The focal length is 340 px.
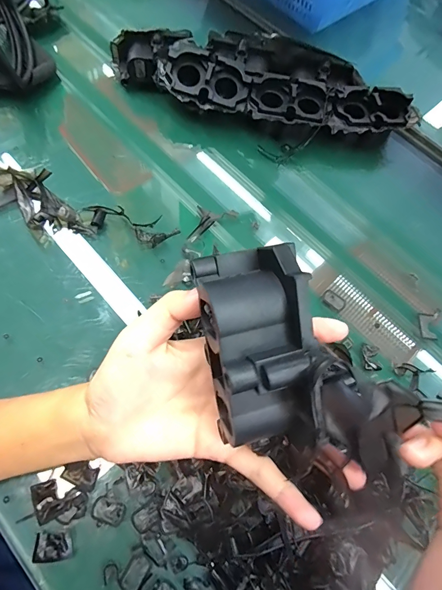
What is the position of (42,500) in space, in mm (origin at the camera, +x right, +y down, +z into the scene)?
(-135, 156, 260)

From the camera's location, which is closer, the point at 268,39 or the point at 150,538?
the point at 150,538

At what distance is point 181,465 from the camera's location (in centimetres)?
27.1

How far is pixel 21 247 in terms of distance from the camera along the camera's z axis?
0.35 meters

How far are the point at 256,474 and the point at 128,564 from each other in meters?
0.15

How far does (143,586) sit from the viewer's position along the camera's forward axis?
246 mm

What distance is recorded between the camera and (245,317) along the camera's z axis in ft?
0.47

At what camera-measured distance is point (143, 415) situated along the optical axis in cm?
18.6

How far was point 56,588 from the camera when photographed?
9.61 inches

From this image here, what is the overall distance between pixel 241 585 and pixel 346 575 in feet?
0.25

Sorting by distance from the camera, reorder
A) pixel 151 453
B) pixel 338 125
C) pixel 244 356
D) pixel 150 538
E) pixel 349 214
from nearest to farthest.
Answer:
pixel 244 356, pixel 151 453, pixel 150 538, pixel 338 125, pixel 349 214

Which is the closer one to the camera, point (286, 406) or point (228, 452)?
point (286, 406)

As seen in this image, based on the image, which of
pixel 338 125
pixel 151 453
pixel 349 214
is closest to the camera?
pixel 151 453

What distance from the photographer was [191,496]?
0.26m

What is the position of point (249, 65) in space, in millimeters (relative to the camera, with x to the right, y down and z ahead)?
(36, -291, 435)

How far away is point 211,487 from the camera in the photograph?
0.858ft

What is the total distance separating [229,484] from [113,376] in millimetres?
148

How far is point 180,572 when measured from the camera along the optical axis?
9.90 inches

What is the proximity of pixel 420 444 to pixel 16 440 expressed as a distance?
21.8cm

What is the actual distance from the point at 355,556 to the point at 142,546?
0.16 metres

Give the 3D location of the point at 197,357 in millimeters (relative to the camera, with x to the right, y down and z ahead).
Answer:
(-13, 34, 185)

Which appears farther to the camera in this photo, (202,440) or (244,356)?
(202,440)

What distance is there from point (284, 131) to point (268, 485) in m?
0.40
